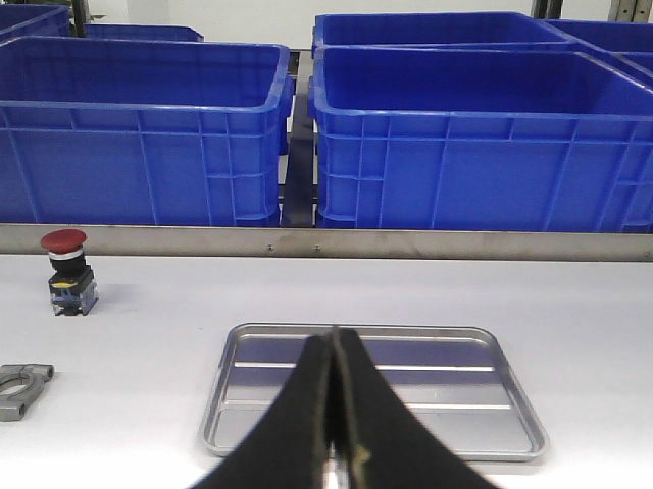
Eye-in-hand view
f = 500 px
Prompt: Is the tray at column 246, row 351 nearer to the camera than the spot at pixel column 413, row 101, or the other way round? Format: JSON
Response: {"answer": "tray at column 246, row 351"}

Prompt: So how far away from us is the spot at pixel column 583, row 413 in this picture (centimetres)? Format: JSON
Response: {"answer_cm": 37}

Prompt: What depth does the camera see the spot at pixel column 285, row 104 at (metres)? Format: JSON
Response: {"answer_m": 0.59}

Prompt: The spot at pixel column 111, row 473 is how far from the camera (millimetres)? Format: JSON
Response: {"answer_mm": 317}

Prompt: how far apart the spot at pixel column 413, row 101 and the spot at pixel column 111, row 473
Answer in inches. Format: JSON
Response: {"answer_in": 26}

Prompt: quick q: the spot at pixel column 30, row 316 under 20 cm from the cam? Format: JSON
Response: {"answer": false}

